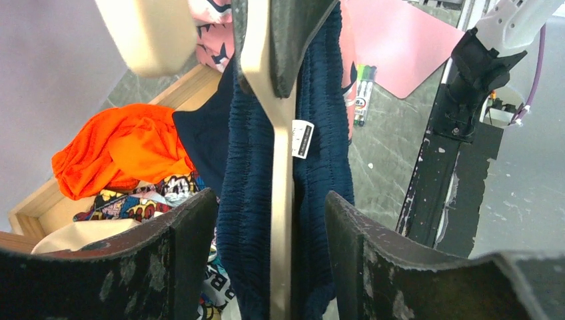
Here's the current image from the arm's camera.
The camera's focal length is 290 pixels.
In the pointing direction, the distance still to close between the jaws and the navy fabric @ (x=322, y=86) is 54 mm.
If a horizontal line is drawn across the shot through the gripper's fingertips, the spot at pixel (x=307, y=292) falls below it.
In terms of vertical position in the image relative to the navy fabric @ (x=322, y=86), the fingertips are further down.
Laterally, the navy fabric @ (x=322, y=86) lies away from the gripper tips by 29 mm to the right.
